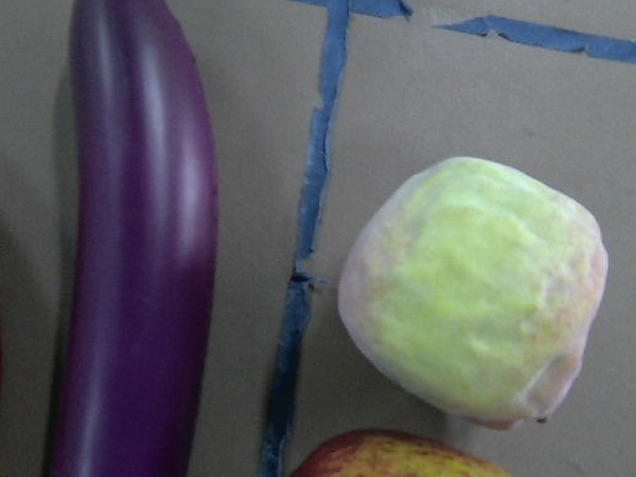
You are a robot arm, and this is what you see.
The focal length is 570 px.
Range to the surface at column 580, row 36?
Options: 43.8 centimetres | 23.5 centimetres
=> 23.5 centimetres
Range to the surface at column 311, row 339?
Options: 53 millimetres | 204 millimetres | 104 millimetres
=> 204 millimetres
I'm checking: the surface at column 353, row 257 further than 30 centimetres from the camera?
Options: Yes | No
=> No
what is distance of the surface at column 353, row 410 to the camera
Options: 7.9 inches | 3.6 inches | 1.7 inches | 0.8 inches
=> 7.9 inches
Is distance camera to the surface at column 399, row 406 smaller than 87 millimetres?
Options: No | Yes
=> No
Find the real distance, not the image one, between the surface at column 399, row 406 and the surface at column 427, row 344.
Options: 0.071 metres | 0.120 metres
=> 0.071 metres
